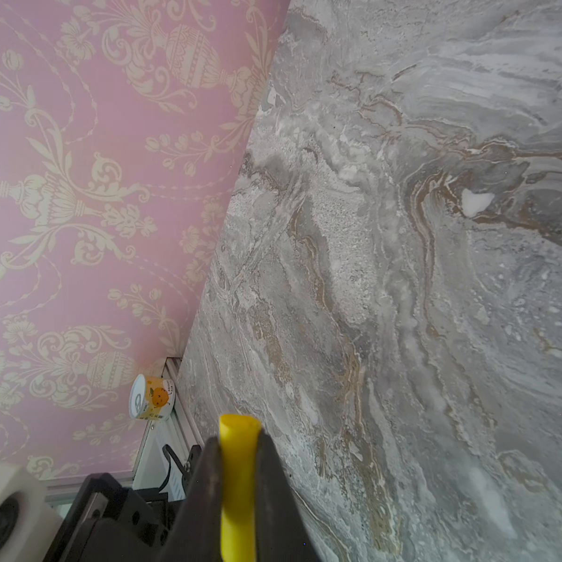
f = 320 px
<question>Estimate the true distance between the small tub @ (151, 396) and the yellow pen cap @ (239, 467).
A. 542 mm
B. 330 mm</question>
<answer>A.</answer>
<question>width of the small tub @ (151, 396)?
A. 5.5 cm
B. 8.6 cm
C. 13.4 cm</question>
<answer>B.</answer>
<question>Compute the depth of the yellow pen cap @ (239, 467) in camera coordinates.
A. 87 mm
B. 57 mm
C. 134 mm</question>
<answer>A.</answer>
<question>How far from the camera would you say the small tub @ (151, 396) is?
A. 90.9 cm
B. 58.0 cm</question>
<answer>B.</answer>
